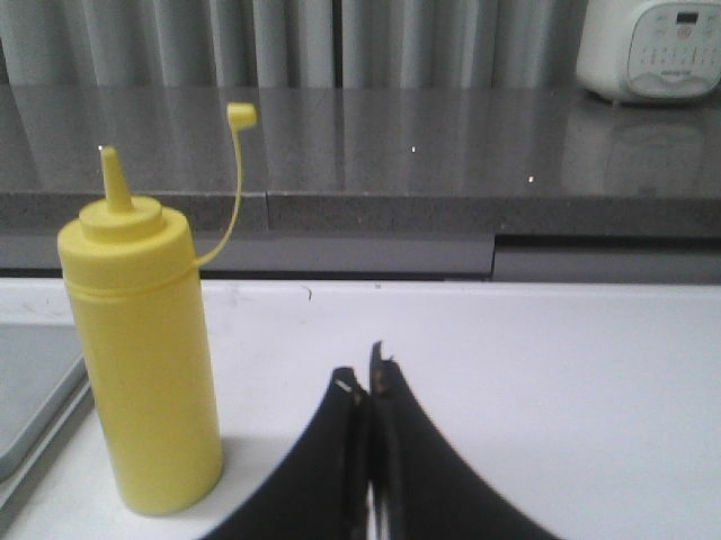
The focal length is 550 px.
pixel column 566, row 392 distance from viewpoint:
0.419 m.
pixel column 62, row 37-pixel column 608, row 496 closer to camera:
Pixel column 608, row 496.
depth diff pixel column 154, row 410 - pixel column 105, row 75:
-0.852 m.
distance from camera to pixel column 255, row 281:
0.583 m.
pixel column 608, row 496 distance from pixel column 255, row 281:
0.377 m.
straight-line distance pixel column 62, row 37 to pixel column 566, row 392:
1.184 m.
